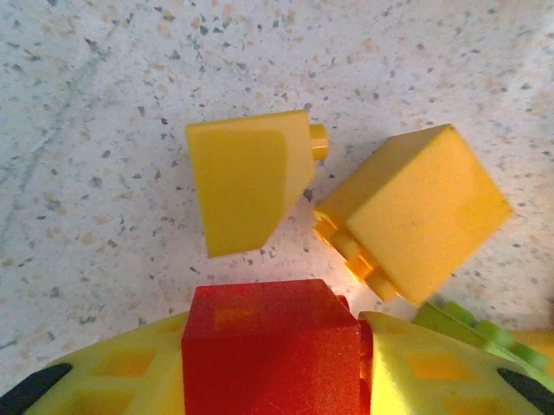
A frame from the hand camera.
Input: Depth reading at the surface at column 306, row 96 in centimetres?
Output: It's roughly 11.0 cm from the lens.
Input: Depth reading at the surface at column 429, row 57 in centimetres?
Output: The surface at column 429, row 57 sits about 11.6 cm away.
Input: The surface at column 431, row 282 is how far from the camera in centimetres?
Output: Around 8.8 cm.
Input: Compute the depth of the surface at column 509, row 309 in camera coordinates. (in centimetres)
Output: I'd say 13.1 cm.
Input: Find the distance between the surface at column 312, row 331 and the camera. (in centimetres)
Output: 7.1 cm.
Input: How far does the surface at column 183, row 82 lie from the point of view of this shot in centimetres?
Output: Roughly 10.4 cm from the viewpoint.
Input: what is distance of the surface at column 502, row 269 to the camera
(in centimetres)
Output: Estimated at 12.8 cm.
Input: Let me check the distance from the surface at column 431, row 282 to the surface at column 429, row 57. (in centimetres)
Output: Roughly 7.8 cm.
